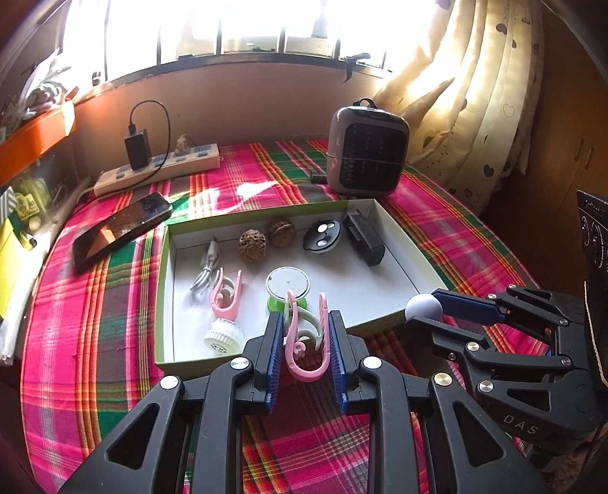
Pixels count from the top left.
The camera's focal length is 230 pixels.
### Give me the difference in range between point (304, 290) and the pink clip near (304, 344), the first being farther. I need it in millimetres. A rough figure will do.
61 mm.

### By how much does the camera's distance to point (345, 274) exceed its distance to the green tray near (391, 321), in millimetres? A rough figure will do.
56 mm.

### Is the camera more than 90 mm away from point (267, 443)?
Yes.

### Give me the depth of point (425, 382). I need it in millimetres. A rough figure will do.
68 mm.

